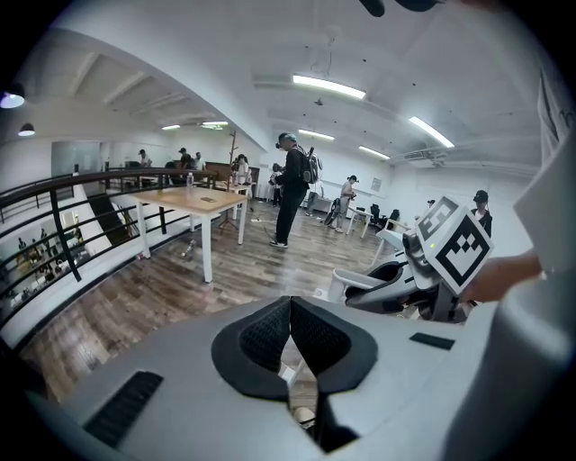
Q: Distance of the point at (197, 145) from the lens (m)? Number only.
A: 4.88
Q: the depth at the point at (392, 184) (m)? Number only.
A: 5.16
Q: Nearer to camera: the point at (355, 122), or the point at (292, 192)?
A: point at (292, 192)
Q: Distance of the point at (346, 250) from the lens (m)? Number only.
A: 2.71
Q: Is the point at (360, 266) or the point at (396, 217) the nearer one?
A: point at (360, 266)
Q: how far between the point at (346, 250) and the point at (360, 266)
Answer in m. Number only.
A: 0.54
